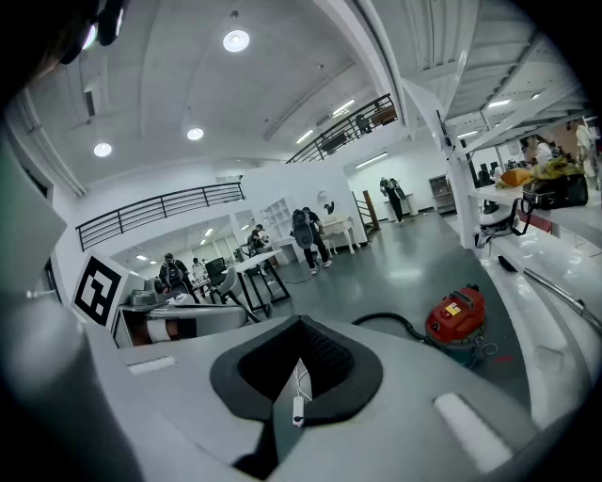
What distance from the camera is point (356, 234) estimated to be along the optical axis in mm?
3176

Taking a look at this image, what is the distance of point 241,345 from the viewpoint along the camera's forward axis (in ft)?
0.21

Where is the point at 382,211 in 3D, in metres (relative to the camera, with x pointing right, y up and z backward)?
(2.887, 1.179, -4.582)

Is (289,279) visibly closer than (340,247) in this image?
Yes

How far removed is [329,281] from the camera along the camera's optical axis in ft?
7.14

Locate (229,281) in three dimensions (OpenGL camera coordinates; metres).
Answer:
(-0.803, -0.418, -1.477)

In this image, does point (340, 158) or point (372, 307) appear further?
point (340, 158)

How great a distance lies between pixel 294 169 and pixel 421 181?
4087 millimetres

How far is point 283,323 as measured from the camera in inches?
3.62

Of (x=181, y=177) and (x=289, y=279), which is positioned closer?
(x=289, y=279)

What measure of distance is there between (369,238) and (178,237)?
20.438 feet

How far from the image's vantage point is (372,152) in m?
4.06

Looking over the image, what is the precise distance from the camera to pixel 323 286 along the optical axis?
2077 mm

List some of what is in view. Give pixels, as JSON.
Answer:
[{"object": "vacuum", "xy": [457, 317]}]

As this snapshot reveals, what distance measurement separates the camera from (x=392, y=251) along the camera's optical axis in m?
2.23

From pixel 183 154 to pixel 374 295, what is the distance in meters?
6.53

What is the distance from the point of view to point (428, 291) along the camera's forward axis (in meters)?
1.05

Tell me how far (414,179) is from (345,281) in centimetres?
443.6
